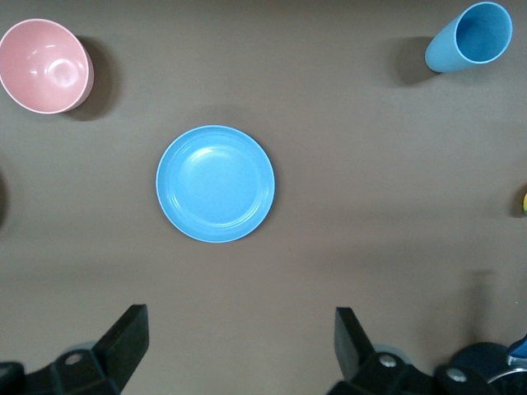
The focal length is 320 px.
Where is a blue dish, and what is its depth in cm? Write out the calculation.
Pixel: (215, 183)
Endpoints: (156, 184), (275, 184)
Span in the image = 275 - 156 = 119 px
Physical span ≈ 20.2 cm
Depth = focal length · physical span / span in the image = 320 · 20.2 / 119 = 54.3 cm
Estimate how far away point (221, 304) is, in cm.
59.0
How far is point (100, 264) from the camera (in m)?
0.577
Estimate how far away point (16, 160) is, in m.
0.548
